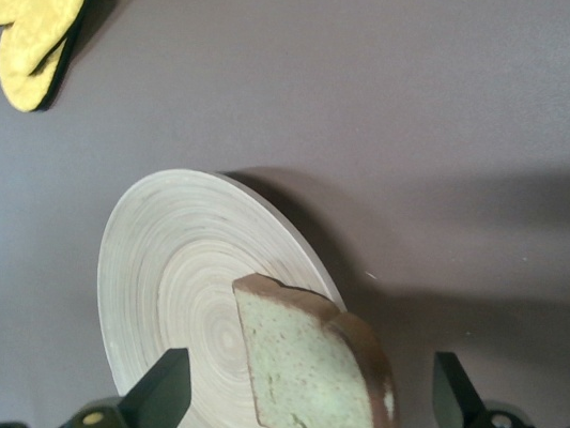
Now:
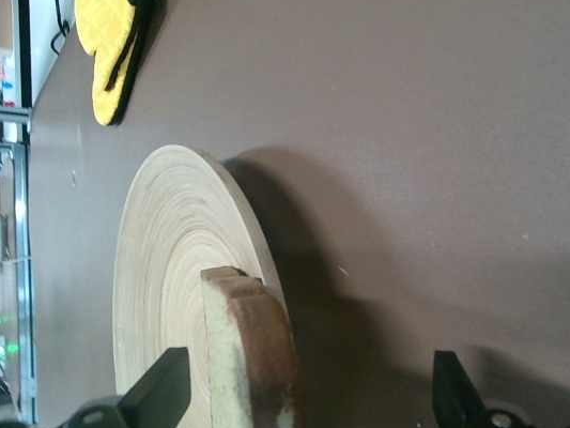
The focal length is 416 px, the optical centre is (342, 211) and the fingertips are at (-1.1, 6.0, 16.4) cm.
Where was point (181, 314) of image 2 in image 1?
[185, 311]
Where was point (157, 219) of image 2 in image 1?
[153, 228]
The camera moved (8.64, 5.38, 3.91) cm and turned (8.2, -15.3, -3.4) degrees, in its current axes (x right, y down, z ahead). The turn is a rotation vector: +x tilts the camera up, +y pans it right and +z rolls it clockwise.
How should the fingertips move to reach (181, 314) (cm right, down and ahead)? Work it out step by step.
Match in image 1: (185, 311)
Lens distortion: small
Without the rotation = (185, 311) rotated by (-8.2, 15.3, 3.4) degrees = (292, 362)
Disparity in x = 292 − 181 = 111 px
Pixels from centre = 292 − 342 = -50 px
Depth = (focal length × move right − pixels from centre × move ahead) / disparity = (416 × 8.64 − (-50) × 3.91) / 111 = (3594.24 − (-195.5)) / 111 = 3789.74 / 111 = 34.1 cm
Right of the camera ≈ -13.4 cm
Down from the camera ≈ 8.5 cm
From the fingertips = (right, down, depth) − fingertips = (-13.4, 8.5, 34.1) − (-1.1, 6.0, 16.4) = (-12.3, 2.5, 17.7) cm
Between the fingers? no
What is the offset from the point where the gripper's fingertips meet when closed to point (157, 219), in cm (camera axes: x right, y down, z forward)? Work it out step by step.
Match in image 1: (153, 228)
Lens distortion: small
Without the rotation = (153, 228) rotated by (-8.2, 15.3, 3.4) degrees = (271, 278)
Disparity in x = 271 − 157 = 114 px
Pixels from centre = 271 − 342 = -71 px
Depth = (focal length × move right − pixels from centre × move ahead) / disparity = (416 × 8.64 − (-71) × 3.91) / 114 = (3594.24 − (-277.61)) / 114 = 3871.85 / 114 = 34.0 cm
Right of the camera = (x − centre x) × depth / focal length = (157 − 342) × 34.0 / 416 = -15.1 cm
Down from the camera = (y − centre y) × depth / focal length = (219 − 211) × 34.0 / 416 = 0.7 cm
From the fingertips = (right, down, depth) − fingertips = (-15.1, 0.7, 34.0) − (-1.1, 6.0, 16.4) = (-14.0, -5.3, 17.6) cm
Between the fingers? no
